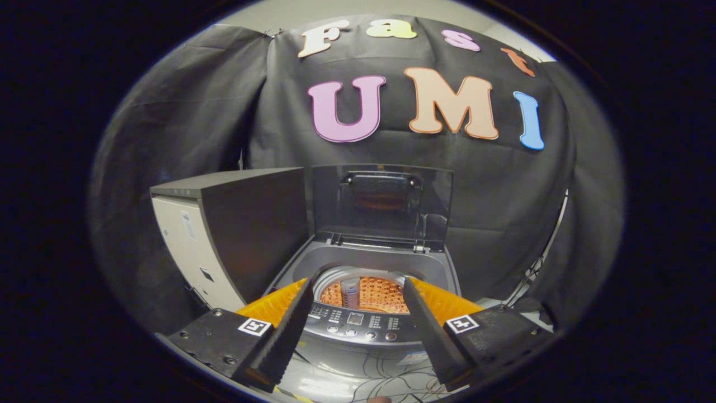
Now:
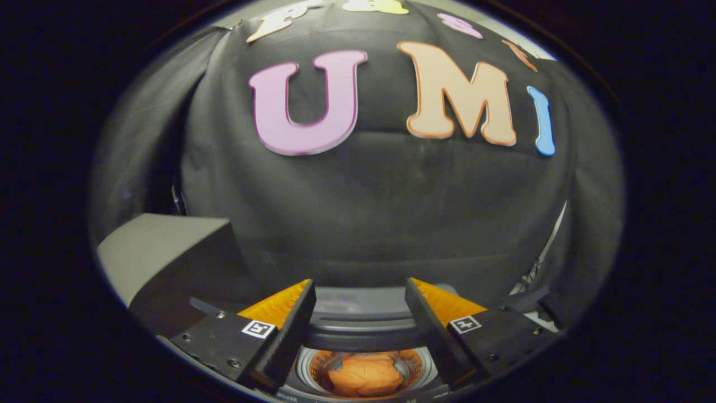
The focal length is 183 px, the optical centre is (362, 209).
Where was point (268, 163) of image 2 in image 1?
[320, 147]
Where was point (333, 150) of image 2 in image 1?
[364, 139]
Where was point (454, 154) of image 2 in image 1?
[445, 144]
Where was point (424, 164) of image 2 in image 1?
[423, 151]
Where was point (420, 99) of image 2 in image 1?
[418, 109]
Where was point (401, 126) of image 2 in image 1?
[406, 126]
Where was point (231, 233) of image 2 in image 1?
[301, 174]
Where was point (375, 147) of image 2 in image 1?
[390, 139]
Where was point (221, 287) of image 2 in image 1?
[290, 197]
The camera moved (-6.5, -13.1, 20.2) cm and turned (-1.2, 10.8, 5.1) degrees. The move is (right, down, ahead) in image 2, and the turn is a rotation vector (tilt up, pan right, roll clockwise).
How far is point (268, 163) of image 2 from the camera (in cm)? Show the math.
Same point in image 1: (320, 147)
Lens distortion: too large to triangulate
Estimated depth ≈ 39.4 cm
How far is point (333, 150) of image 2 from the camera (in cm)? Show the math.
Same point in image 1: (364, 139)
Lens distortion: too large to triangulate
Estimated depth ≈ 37.2 cm
